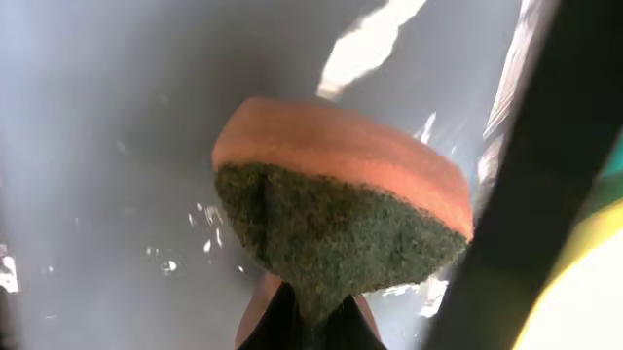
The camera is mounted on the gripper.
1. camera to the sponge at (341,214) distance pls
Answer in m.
0.070 m
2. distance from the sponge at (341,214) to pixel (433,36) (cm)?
6.4 cm
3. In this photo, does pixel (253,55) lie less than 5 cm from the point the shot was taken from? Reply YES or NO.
NO
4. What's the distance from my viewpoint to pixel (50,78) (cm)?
9.8 cm
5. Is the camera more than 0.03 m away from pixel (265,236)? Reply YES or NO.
YES
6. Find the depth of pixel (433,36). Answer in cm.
9.4 cm
